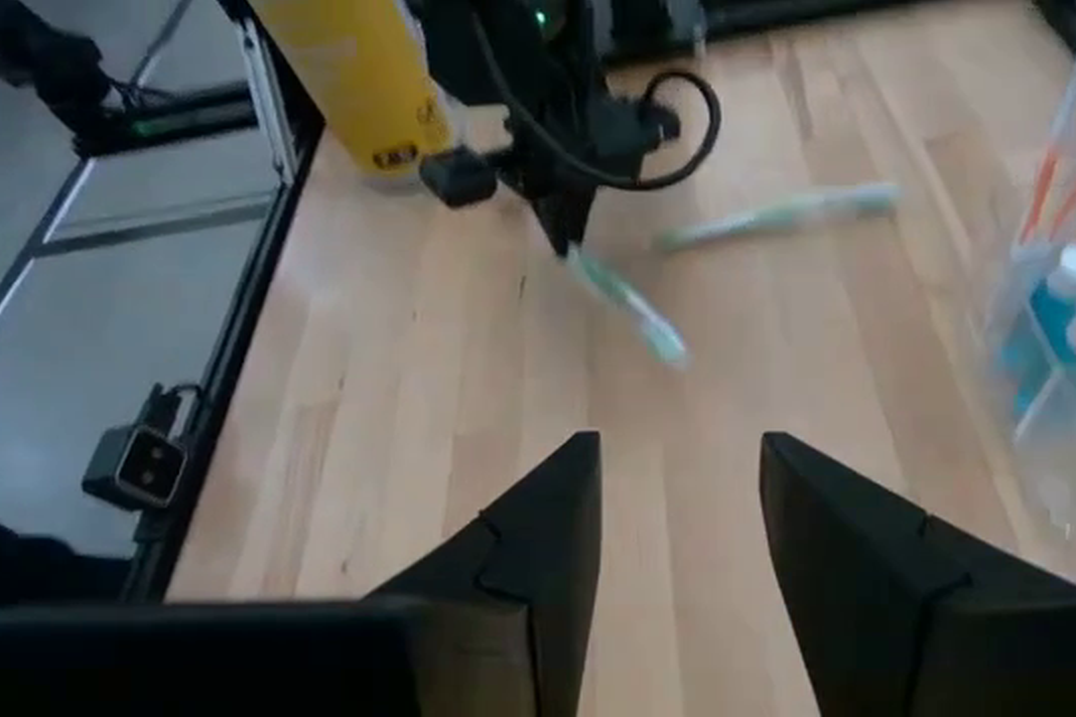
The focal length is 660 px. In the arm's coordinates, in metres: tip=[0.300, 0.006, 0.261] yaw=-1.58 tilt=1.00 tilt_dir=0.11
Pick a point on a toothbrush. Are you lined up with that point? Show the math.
Toothbrush: pixel (861, 200)
Going straight down, the gripper lands at: (746, 700)
Error right in the image ≈ 0.123 m
Error up in the image ≈ 0.338 m
Image right, in the arm's axes = (cos(yaw), sin(yaw)) = (cos(-1.58), sin(-1.58)) = (-0.009, -1.000)
Image up, in the arm's axes = (-sin(yaw), cos(yaw)) = (1.000, -0.009)
Move = error right × image right + error up × image up = 0.123 × (-0.009, -1.000) + 0.338 × (1.000, -0.009) = (0.337, -0.126) m
New position = tip + move = (0.300, 0.006) + (0.337, -0.126) = (0.637, -0.120) m
Length of the move = √(0.337² + (-0.126)²) = 0.360 m
Lined up (within 0.02 m)? 0.360 ≥ 0.02, so no
